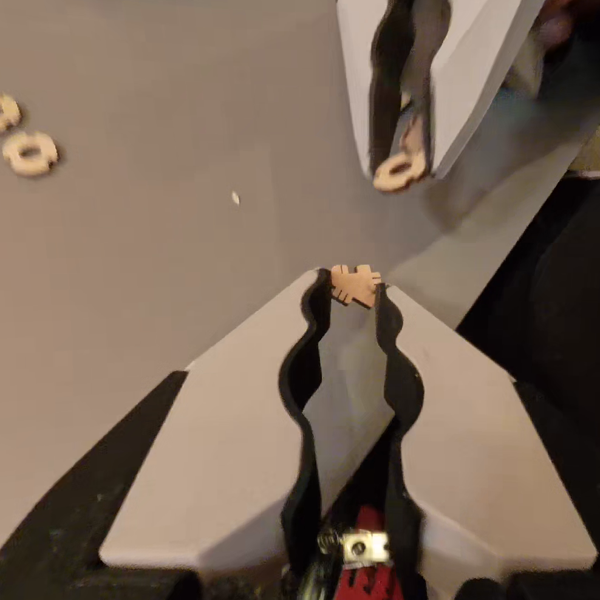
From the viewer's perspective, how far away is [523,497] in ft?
0.218

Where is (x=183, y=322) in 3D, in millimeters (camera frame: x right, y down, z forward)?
(-38, 9, 179)

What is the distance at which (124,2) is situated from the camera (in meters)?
0.244

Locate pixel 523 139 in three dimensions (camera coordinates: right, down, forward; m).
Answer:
(0.110, -0.076, 0.228)

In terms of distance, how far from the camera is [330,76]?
0.773 ft

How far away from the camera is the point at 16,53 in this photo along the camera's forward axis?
226 millimetres

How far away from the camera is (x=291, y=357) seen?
0.331 feet

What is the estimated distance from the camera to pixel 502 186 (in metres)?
0.215

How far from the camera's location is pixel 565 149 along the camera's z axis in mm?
229

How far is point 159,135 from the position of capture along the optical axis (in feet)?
0.700

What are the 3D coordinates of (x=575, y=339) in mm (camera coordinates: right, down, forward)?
(94, 14, 152)

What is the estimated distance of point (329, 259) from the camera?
7.63 inches
